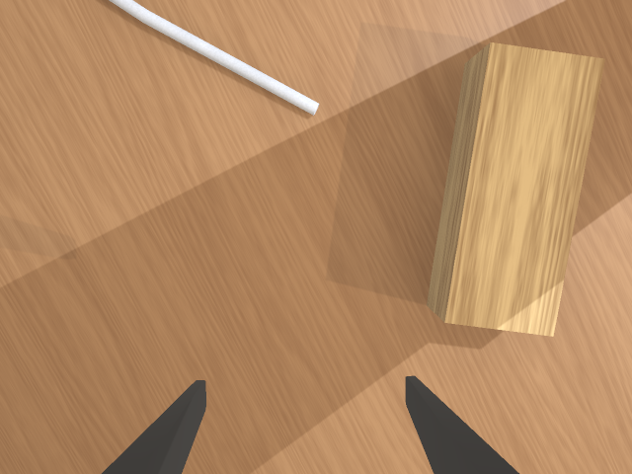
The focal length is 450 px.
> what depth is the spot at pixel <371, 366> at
226 mm
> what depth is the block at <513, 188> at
188 mm
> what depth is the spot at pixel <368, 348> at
225 mm
